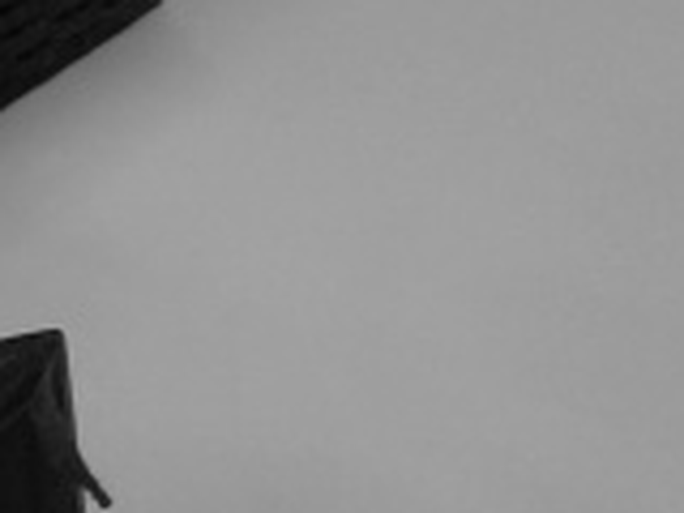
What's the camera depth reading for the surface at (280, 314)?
The depth is 30.4 cm.
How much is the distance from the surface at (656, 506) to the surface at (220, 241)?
Around 17.5 cm.
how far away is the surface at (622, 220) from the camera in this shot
31.5 cm from the camera.
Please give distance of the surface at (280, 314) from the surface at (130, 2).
Best guess: 22.2 cm.
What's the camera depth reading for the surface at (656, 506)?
23.2 cm from the camera.
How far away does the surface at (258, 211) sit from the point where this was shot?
Somewhere near 34.4 cm.
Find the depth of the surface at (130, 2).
About 45.8 cm from the camera.
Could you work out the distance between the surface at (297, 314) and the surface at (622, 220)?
The distance is about 11.6 cm.
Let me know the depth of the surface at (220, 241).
33.5 cm, roughly.
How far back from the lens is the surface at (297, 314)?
Roughly 30.3 cm.
